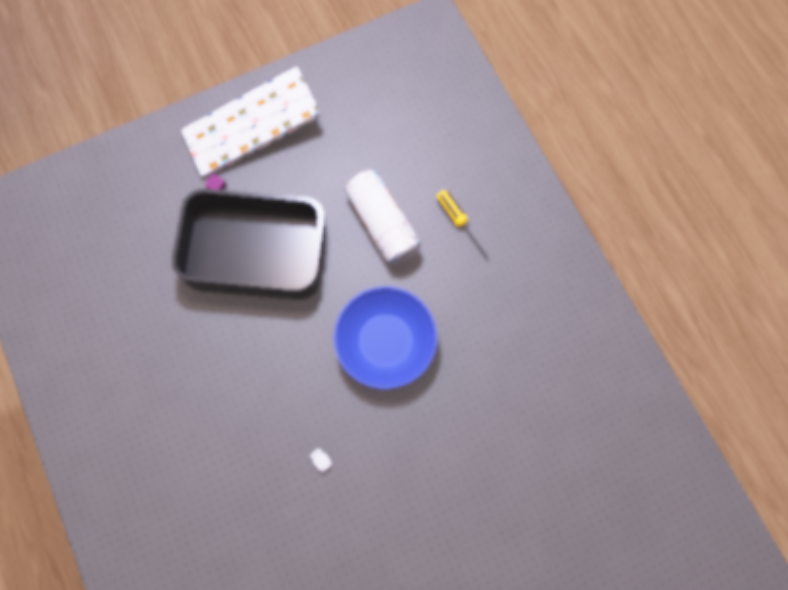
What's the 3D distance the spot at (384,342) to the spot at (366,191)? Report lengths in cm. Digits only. 21.2
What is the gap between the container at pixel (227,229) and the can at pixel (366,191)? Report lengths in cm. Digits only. 4.5
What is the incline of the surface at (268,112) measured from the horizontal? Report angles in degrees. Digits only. 12
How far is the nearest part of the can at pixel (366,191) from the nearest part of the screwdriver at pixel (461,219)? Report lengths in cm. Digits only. 6.0
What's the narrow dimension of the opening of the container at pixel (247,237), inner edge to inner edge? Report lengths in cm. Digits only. 12.2
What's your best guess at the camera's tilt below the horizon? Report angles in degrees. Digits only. 76
